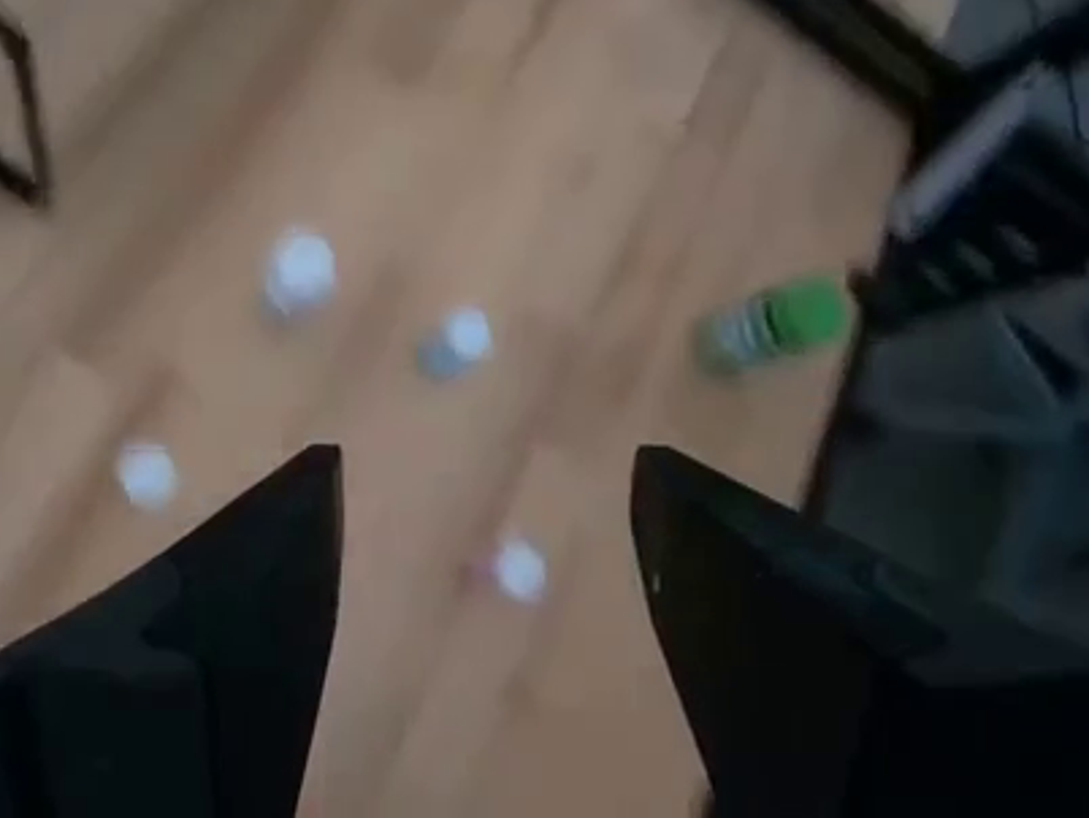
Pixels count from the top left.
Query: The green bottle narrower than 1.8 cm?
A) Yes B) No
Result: B
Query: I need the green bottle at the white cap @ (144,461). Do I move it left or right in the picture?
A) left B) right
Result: A
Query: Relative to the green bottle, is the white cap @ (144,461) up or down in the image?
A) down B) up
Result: A
